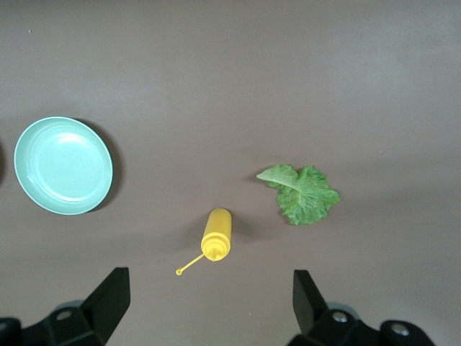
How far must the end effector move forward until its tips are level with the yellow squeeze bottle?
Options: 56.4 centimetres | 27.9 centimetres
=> 27.9 centimetres
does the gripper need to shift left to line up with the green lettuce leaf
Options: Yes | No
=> No
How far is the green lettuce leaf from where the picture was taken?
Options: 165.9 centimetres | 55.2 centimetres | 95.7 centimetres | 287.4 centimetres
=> 55.2 centimetres
